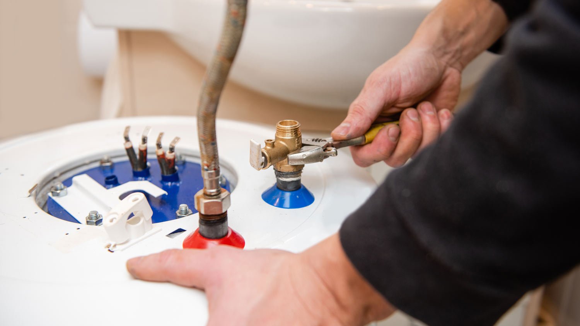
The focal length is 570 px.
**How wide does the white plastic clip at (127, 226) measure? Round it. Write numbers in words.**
Four centimetres.

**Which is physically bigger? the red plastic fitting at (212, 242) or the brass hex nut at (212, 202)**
The red plastic fitting.

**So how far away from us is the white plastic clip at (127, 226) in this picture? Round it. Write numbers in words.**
Forty-four centimetres.

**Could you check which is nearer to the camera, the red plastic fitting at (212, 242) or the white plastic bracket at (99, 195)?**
The red plastic fitting.

